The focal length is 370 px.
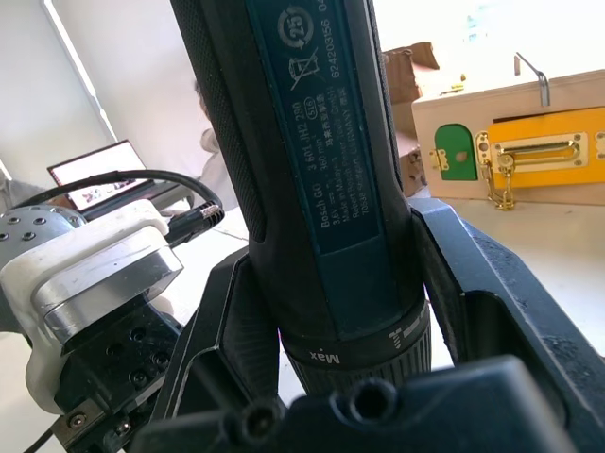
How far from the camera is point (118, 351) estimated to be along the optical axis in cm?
13.7

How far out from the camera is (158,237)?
0.399 feet

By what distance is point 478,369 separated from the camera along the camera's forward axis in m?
0.046

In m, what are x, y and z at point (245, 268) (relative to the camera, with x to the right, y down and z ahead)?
(-0.012, 0.010, 0.080)

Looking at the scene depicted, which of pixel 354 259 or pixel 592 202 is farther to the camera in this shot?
pixel 592 202

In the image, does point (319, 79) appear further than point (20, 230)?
No

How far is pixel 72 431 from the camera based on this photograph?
133 mm

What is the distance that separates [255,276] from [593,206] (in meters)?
0.422

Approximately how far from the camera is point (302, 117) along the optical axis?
61 mm

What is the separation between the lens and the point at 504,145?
1.264ft

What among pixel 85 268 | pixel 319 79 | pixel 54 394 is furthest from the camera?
pixel 54 394

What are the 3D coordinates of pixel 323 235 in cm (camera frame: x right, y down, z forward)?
(0.4, 0.2, 6.8)

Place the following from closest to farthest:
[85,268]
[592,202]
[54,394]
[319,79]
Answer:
1. [319,79]
2. [85,268]
3. [54,394]
4. [592,202]

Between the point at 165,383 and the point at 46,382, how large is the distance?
0.120m

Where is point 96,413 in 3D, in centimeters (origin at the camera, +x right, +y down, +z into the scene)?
(-7.6, 7.1, 13.6)

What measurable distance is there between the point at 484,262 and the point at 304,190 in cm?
3.3

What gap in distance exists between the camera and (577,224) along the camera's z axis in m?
0.351

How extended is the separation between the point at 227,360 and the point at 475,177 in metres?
0.439

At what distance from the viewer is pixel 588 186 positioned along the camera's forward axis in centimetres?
36.2

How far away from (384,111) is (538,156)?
1.255 ft

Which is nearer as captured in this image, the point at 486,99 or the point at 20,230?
the point at 20,230

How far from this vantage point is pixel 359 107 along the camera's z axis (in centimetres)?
6.3
